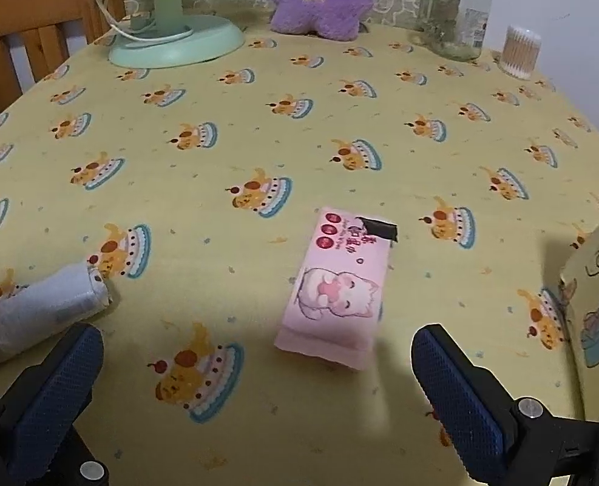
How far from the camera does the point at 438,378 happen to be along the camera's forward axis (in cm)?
9.8

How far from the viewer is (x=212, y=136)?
0.857 ft

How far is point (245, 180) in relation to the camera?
229 millimetres

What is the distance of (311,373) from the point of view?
0.15m

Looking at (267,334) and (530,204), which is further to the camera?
(530,204)

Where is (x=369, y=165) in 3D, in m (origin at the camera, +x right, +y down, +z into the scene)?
(0.049, -0.052, 0.249)

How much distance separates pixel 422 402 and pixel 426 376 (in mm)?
47

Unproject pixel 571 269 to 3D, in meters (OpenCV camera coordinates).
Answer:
(0.149, 0.017, 0.164)

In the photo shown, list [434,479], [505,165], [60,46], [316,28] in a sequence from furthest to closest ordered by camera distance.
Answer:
[60,46] > [316,28] > [505,165] > [434,479]

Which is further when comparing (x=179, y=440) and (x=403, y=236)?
(x=403, y=236)

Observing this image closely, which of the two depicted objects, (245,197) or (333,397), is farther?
(245,197)

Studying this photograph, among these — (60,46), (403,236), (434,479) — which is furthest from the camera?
(60,46)

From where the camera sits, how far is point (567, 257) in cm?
20.3

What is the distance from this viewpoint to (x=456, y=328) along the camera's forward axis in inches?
6.58

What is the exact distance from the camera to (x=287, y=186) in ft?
0.74

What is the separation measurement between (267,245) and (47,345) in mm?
122

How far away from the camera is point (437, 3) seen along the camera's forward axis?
39.9cm

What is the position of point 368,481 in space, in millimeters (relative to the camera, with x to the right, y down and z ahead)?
(28, 90, 119)

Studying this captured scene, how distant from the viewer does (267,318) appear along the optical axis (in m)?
0.17

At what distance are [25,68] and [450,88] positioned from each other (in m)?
0.78

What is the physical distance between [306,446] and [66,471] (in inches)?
3.38

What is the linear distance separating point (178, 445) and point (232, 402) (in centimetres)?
2.8

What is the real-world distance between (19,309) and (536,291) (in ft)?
0.88
